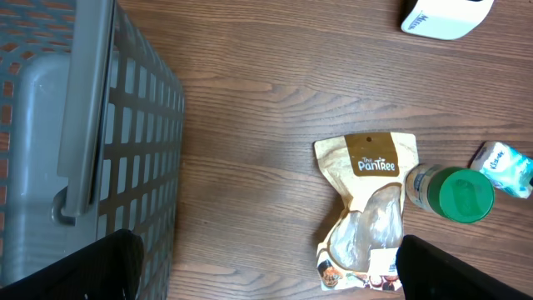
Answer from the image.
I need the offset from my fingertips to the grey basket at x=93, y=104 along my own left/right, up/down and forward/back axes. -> 8.2 centimeters left, 3.6 centimeters up, 5.4 centimeters forward.
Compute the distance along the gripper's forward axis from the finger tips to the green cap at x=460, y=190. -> Approximately 19.7 centimeters.
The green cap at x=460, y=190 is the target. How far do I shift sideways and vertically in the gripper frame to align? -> 23.0 centimeters right, 11.1 centimeters down.
